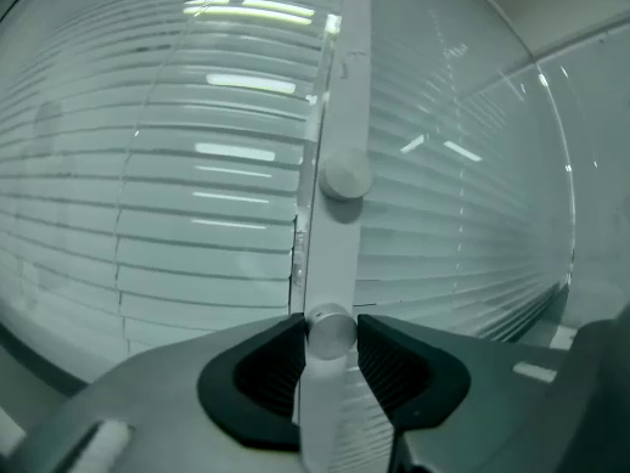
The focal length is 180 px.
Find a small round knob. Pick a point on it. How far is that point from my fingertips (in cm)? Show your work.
Where the fingertips would meet: at (343, 311), depth ≈ 11.0 cm
Small round knob: at (346, 172), depth ≈ 10.1 cm
Ahead = object depth − fingertip depth = 10.1 − 11.0 = -0.9 cm
Right of the fingertips ≈ 0.0 cm
Down from the fingertips ≈ -8.5 cm
Total distance = √(ahead² + right² + down²) = √((-0.9)² + 0.0² + (-8.5)²) = 8.5 cm
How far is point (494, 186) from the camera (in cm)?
21.8
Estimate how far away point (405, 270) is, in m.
0.163
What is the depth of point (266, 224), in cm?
12.7
